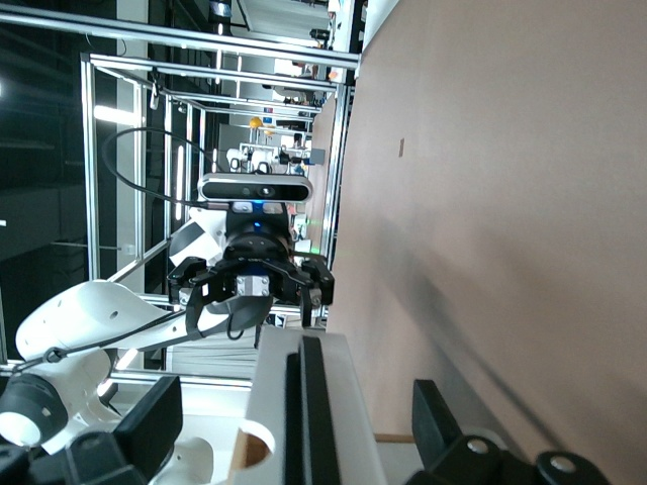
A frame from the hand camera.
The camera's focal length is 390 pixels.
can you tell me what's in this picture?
it's a sideways view of a robot workspace, with a white robot arm carrying a camera and a black gripper, metal frames behind it and a plain beige surface on the right.

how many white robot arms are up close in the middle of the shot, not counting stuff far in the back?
there's one white robot arm up close.

The point at (321, 413) to the spot at (511, 315), how far in m? A rough figure will do.
0.19 meters

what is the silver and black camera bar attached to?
the end of the white robot arm

Next: the spot at (344, 173) or the spot at (511, 315), which is closer to the camera?
The spot at (511, 315)

For this photo, is the point at (321, 413) or the spot at (359, 125) closer to the camera?
The point at (321, 413)

